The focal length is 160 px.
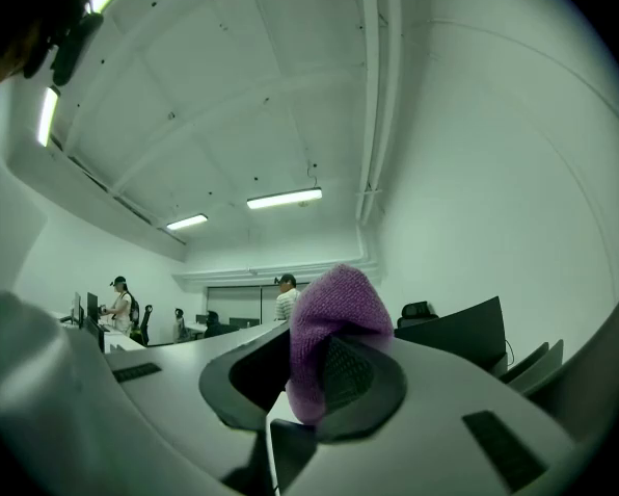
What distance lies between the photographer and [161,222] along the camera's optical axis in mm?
3338

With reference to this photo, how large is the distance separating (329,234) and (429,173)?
2.574m

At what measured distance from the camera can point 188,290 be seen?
4.052 metres

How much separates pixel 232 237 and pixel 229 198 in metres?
1.435

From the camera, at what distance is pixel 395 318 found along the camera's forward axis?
2.630m

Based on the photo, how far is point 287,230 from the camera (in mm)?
3913

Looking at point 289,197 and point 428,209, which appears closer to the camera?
point 428,209

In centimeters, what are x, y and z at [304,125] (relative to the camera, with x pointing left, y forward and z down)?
(5.4, 183.5, -169.7)

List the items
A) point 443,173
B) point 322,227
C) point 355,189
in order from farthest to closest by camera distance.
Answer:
1. point 322,227
2. point 355,189
3. point 443,173

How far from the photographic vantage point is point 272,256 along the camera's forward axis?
12.388 feet

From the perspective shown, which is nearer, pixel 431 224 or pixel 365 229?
pixel 431 224

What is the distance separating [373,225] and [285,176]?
89.01 inches

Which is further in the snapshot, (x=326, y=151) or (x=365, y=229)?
(x=365, y=229)

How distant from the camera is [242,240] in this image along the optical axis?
406.4 centimetres

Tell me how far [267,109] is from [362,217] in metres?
2.542

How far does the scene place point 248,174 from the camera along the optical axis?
8.382 feet

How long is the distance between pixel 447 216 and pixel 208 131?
3086mm

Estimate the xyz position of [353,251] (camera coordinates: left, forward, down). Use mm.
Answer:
(-996, 3469, 71)

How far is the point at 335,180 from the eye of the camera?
2.772 meters

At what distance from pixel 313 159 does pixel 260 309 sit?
3578 mm

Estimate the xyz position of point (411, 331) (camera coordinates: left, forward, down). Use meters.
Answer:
(-0.300, 0.385, 0.244)

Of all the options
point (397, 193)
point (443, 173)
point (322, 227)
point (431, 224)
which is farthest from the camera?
point (322, 227)

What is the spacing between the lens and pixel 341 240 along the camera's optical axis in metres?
3.593
